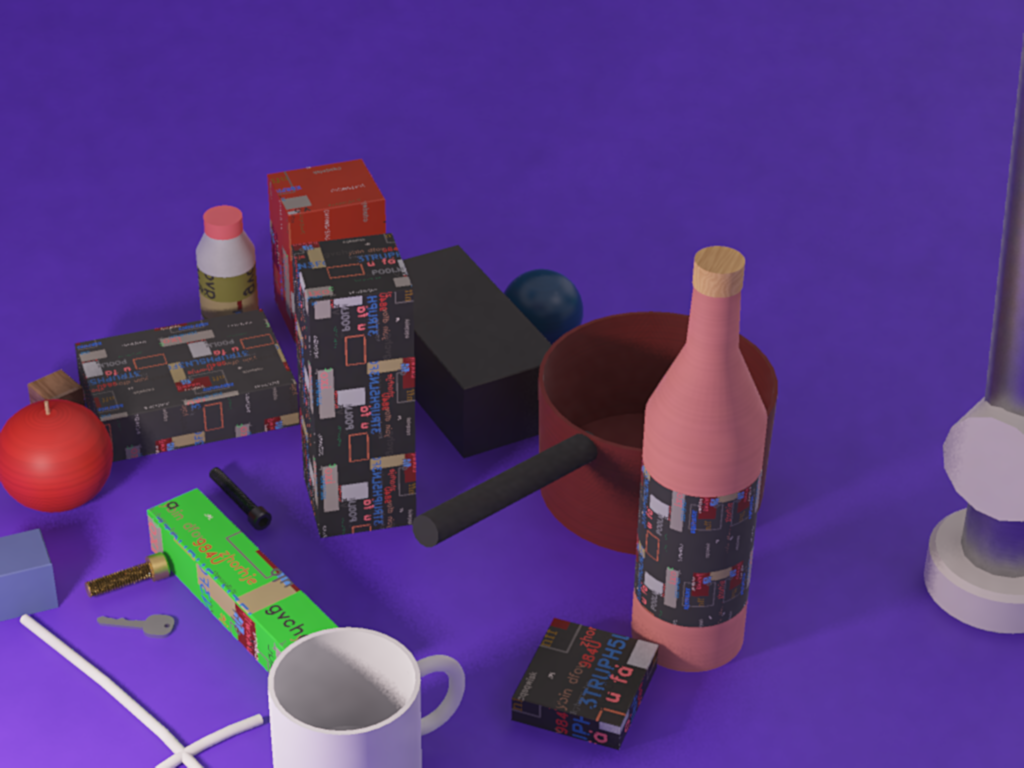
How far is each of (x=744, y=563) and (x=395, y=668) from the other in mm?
237

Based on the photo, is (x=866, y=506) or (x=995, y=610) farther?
(x=866, y=506)

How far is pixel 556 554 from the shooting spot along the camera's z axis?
151.9 centimetres

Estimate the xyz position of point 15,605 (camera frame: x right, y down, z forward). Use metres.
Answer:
(-0.335, 0.149, 1.451)

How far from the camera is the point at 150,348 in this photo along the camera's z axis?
5.387 ft

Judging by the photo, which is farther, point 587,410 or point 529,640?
point 587,410

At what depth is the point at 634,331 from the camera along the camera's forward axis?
1.602 m

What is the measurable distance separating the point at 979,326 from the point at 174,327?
648 millimetres

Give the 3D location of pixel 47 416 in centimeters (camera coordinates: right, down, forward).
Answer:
(-32.7, 2.3, 151.4)

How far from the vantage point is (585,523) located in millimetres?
1523

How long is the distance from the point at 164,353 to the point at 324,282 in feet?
0.844

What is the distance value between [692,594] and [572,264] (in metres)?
0.498

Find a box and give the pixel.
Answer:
[473,354]

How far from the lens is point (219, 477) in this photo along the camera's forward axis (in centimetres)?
156.5

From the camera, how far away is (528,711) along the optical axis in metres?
1.377

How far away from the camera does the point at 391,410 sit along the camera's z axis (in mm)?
1477

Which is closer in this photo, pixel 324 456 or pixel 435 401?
pixel 324 456

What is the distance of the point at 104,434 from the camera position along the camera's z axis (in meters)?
1.532
